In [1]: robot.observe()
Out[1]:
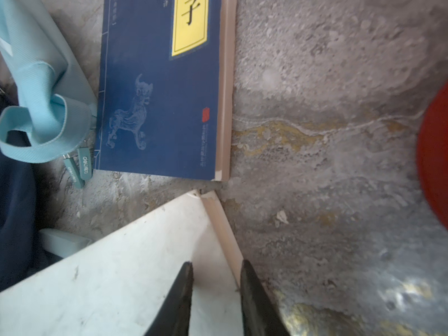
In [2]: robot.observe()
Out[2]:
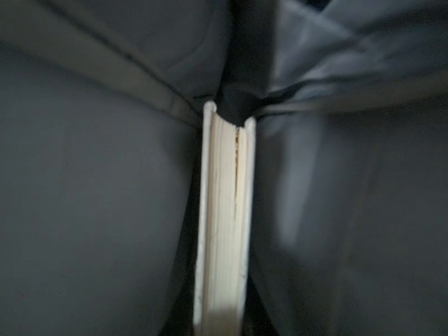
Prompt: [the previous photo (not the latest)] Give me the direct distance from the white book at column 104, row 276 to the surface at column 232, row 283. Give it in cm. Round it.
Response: Approximately 7 centimeters.

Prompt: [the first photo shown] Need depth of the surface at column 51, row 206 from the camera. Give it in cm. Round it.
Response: 21 centimeters or so.

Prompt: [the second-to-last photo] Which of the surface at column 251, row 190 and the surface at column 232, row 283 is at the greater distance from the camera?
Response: It's the surface at column 251, row 190.

